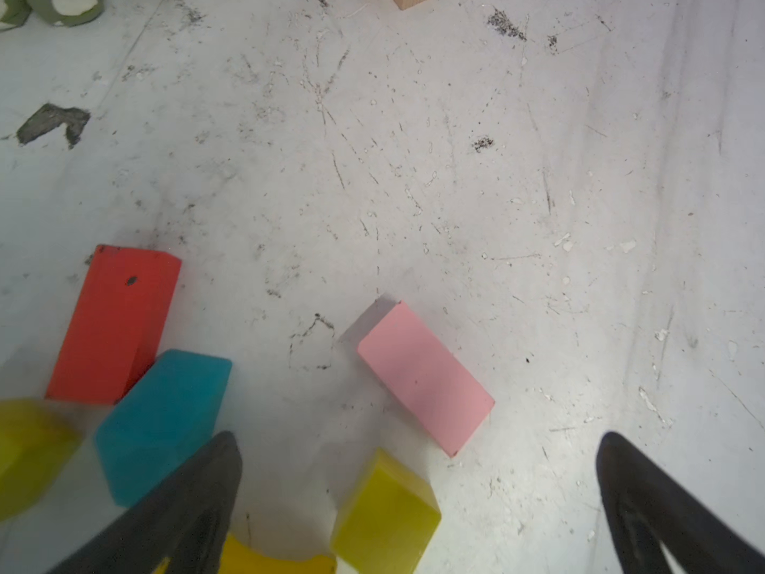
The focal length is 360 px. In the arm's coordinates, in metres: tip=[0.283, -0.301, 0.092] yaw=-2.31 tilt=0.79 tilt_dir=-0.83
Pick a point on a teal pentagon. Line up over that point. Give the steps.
Teal pentagon: pixel (164, 422)
Where the gripper would land: (405, 424)
Offset right in the image ≈ -0.090 m
Offset up in the image ≈ 0.006 m
Image right, in the arm's axes = (cos(yaw), sin(yaw)) = (cos(-2.31), sin(-2.31)) = (-0.674, -0.739)
Image up, in the arm's axes = (-sin(yaw), cos(yaw)) = (0.739, -0.674)
Move = offset right * image right + offset up * image up = -0.090 * (-0.674, -0.739) + 0.006 * (0.739, -0.674) = (0.065, 0.062) m
New position = tip + move = (0.283, -0.301) + (0.065, 0.062) = (0.348, -0.239) m
Length of the move = sqrt(0.065^2 + 0.062^2) = 0.090 m
Already lined up (within 0.02 m)? 0.090 >= 0.02, so no
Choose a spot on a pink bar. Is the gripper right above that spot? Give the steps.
Pink bar: pixel (426, 377)
Where the gripper would land: (405, 424)
Offset right in the image ≈ 0.009 m
Offset up in the image ≈ 0.019 m
Image right, in the arm's axes = (cos(yaw), sin(yaw)) = (cos(-2.31), sin(-2.31)) = (-0.674, -0.739)
Image up, in the arm's axes = (-sin(yaw), cos(yaw)) = (0.739, -0.674)
Move = offset right * image right + offset up * image up = 0.009 * (-0.674, -0.739) + 0.019 * (0.739, -0.674) = (0.008, -0.019) m
New position = tip + move = (0.283, -0.301) + (0.008, -0.019) = (0.291, -0.320) m
Length of the move = sqrt(0.008^2 + (-0.019)^2) = 0.021 m
Lined up (within 0.02 m)? 0.021 >= 0.02, so no
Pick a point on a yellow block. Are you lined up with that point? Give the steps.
Yellow block: pixel (388, 511)
Where the gripper would land: (405, 424)
Offset right in the image ≈ -0.007 m
Offset up in the image ≈ -0.024 m
Image right, in the arm's axes = (cos(yaw), sin(yaw)) = (cos(-2.31), sin(-2.31)) = (-0.674, -0.739)
Image up, in the arm's axes = (-sin(yaw), cos(yaw)) = (0.739, -0.674)
Move = offset right * image right + offset up * image up = -0.007 * (-0.674, -0.739) + (-0.024) * (0.739, -0.674) = (-0.013, 0.021) m
New position = tip + move = (0.283, -0.301) + (-0.013, 0.021) = (0.270, -0.280) m
Length of the move = sqrt((-0.013)^2 + 0.021^2) = 0.025 m
Lined up (within 0.02 m)? 0.025 >= 0.02, so no
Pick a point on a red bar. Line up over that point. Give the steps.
Red bar: pixel (113, 321)
Where the gripper would land: (405, 424)
Offset right in the image ≈ -0.121 m
Offset up in the image ≈ 0.041 m
Image right, in the arm's axes = (cos(yaw), sin(yaw)) = (cos(-2.31), sin(-2.31)) = (-0.674, -0.739)
Image up, in the arm's axes = (-sin(yaw), cos(yaw)) = (0.739, -0.674)
Move = offset right * image right + offset up * image up = -0.121 * (-0.674, -0.739) + 0.041 * (0.739, -0.674) = (0.112, 0.062) m
New position = tip + move = (0.283, -0.301) + (0.112, 0.062) = (0.395, -0.239) m
Length of the move = sqrt(0.112^2 + 0.062^2) = 0.128 m
Already lined up (within 0.02 m)? 0.128 >= 0.02, so no
